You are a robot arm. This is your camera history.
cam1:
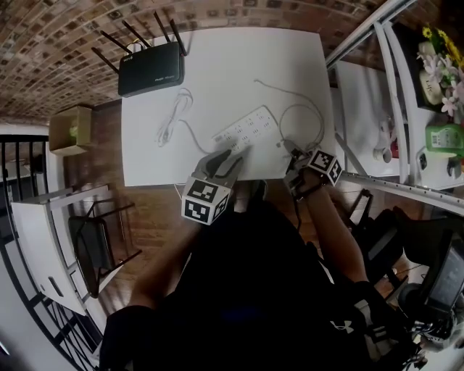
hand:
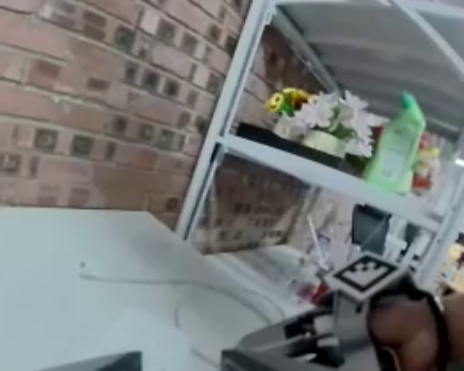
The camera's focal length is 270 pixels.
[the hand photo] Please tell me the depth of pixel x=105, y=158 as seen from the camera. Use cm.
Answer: 56 centimeters.
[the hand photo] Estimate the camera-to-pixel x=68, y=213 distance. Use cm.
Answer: 50 centimeters.
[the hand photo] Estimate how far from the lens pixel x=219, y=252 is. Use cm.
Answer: 105 centimeters.
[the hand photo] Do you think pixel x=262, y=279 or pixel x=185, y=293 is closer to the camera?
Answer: Pixel x=185, y=293.
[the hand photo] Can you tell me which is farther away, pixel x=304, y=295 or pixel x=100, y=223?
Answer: Pixel x=304, y=295.
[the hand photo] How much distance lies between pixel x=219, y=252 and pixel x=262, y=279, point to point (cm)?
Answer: 21 centimeters.
